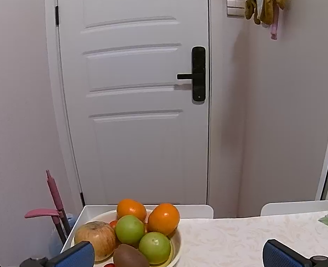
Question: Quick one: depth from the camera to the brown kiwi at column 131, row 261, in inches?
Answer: About 14.2 in.

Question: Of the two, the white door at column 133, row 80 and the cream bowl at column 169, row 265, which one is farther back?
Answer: The white door.

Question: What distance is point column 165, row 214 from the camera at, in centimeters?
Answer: About 43.7 cm.

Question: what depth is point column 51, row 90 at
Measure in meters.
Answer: About 1.322 m.

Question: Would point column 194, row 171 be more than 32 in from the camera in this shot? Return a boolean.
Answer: True

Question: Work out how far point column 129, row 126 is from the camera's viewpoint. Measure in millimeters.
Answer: About 1394 mm.

